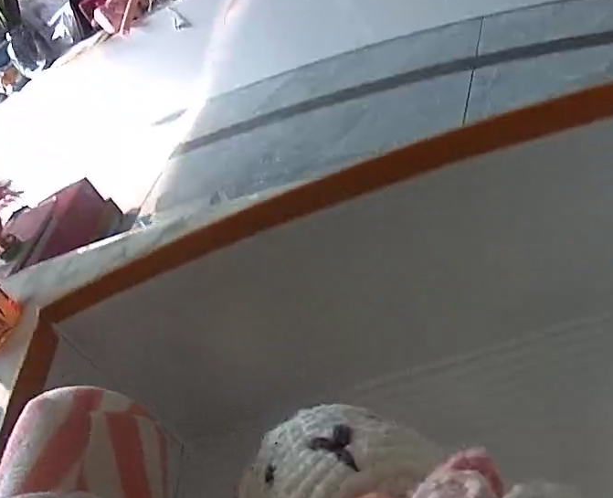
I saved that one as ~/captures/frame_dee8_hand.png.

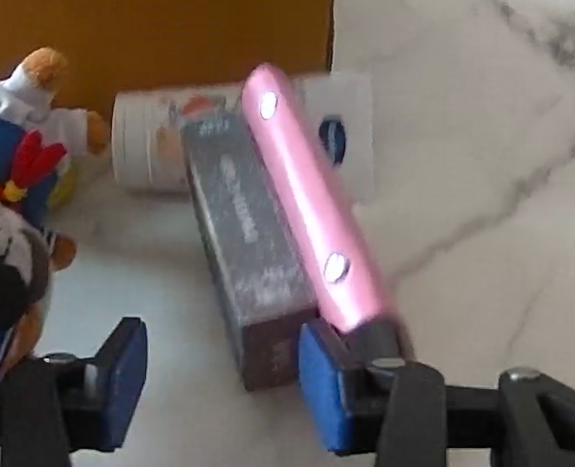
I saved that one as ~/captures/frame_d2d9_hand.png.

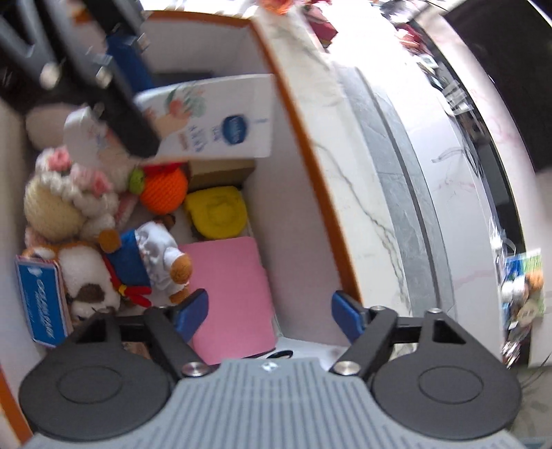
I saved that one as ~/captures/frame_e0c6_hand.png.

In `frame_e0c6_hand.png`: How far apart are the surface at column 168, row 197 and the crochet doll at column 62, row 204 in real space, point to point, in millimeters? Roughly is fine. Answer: Measured point to point, the surface at column 168, row 197 and the crochet doll at column 62, row 204 are 93 mm apart.
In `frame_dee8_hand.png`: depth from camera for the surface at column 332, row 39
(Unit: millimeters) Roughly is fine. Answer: The surface at column 332, row 39 appears at a camera distance of 1621 mm.
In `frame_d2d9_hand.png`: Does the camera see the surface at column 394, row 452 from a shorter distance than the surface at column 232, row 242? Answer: yes
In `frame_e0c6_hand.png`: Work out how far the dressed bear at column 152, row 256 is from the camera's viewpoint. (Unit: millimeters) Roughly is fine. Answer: The depth of the dressed bear at column 152, row 256 is 170 mm.
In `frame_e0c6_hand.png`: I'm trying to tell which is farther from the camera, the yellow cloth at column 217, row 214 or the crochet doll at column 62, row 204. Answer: Of the yellow cloth at column 217, row 214 and the crochet doll at column 62, row 204, the one with the larger depth is the yellow cloth.
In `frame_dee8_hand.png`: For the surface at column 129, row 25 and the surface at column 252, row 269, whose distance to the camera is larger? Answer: Of the surface at column 129, row 25 and the surface at column 252, row 269, the one with the larger depth is the surface at column 129, row 25.
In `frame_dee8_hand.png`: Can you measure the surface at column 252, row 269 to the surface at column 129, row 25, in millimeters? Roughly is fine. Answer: The segment joining the surface at column 252, row 269 and the surface at column 129, row 25 has a length of 1650 mm.
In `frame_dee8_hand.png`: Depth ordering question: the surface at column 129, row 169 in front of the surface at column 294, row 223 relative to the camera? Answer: no
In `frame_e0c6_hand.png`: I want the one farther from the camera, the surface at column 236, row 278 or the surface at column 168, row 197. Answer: Of the surface at column 236, row 278 and the surface at column 168, row 197, the one farther from the camera is the surface at column 236, row 278.
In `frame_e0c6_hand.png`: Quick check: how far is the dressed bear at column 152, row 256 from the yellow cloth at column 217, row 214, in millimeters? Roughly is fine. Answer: Between the dressed bear at column 152, row 256 and the yellow cloth at column 217, row 214, the distance is 93 mm.
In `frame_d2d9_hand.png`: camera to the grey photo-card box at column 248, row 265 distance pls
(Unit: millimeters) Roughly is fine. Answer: From where the picture was taken, the grey photo-card box at column 248, row 265 is about 184 mm away.
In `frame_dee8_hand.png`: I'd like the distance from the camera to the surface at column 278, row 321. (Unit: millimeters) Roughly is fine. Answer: The picture puts the surface at column 278, row 321 at a depth of 287 mm.
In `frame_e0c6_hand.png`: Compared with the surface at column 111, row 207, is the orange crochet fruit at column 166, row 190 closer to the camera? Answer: no
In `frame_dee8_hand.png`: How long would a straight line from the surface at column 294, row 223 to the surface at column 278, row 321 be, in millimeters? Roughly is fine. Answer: The distance from the surface at column 294, row 223 to the surface at column 278, row 321 is 51 mm.
